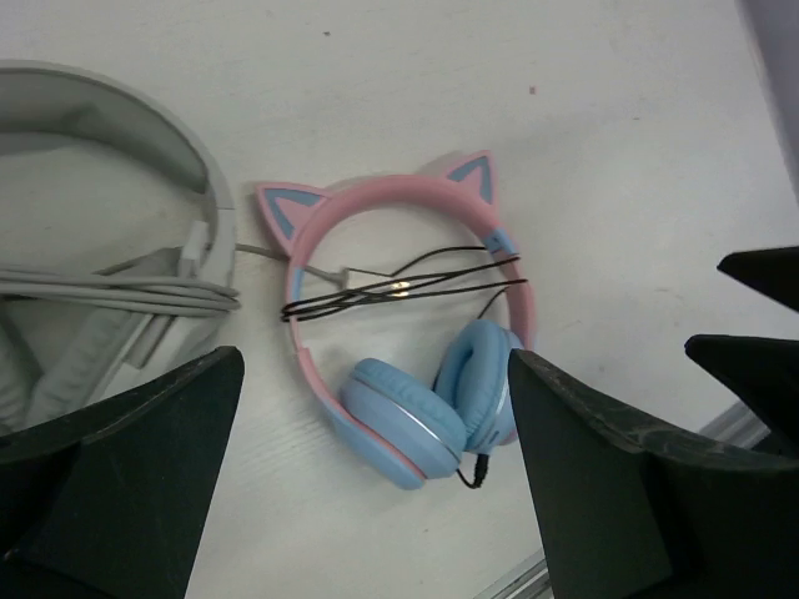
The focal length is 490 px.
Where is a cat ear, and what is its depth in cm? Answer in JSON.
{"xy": [287, 205], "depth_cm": 31.5}
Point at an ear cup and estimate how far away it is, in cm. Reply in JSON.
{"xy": [383, 398], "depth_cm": 28.4}
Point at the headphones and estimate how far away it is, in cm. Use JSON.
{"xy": [412, 431], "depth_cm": 27.8}
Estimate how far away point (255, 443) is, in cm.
32.1
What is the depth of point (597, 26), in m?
0.442
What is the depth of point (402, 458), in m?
0.279
